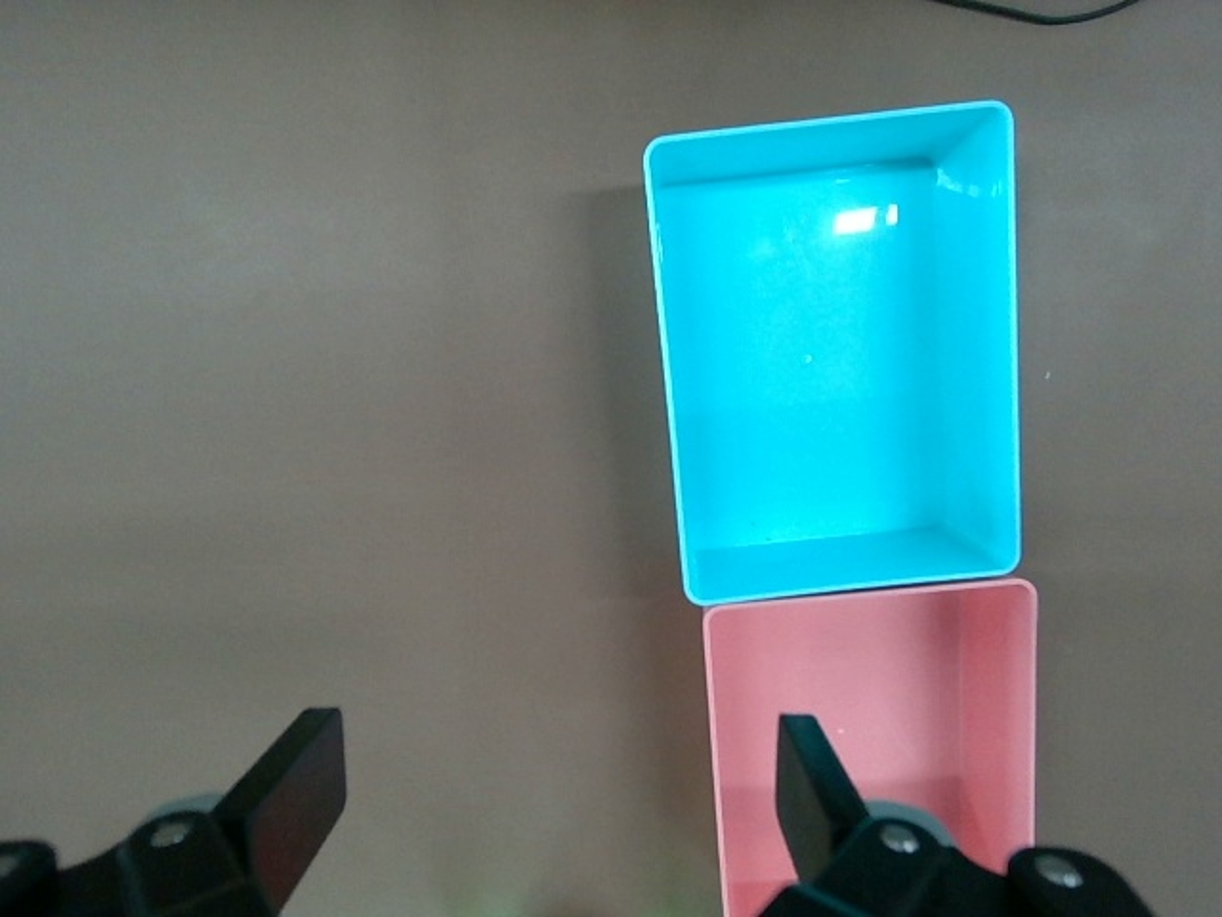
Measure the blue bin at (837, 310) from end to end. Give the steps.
Actual size ≈ 32.1 cm
Edges: (825, 118), (870, 588)
Size in pixels = sqrt((870 - 825)^2 + (588 - 118)^2) = 472 px
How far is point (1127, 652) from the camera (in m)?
0.634
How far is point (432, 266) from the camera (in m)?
0.588
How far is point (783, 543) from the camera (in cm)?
61.9
